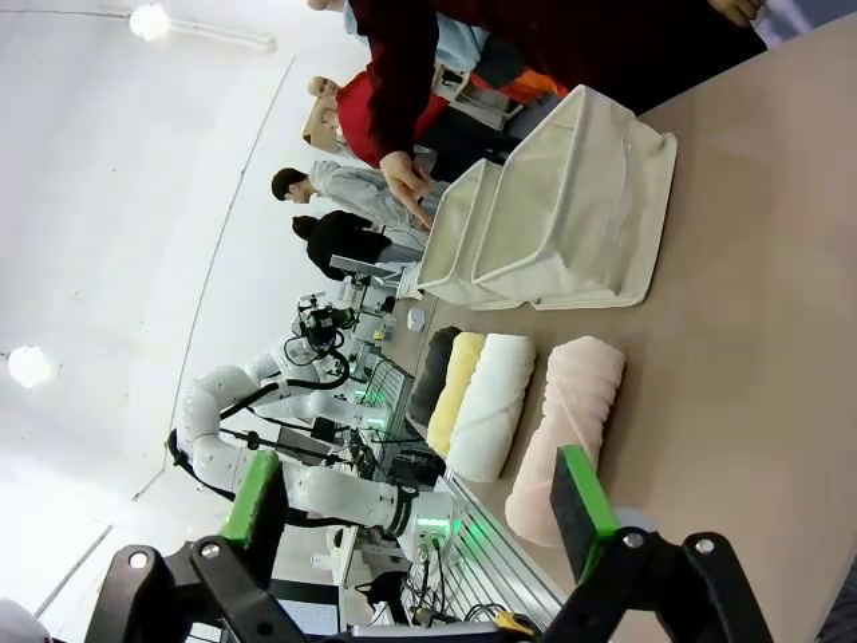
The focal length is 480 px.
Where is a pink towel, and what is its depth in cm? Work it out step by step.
Position in the image: (569, 427)
Endpoints: (533, 431), (599, 451)
Size in pixels = √((599 − 533)² + (451 − 431)²) = 69 px
Physical size ≈ 7.3 cm
Depth = focal length × physical size / size in pixels = 480 × 7.3 / 69 = 50.8 cm
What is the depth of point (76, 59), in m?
3.684
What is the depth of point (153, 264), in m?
4.406
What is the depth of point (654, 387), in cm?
43.8
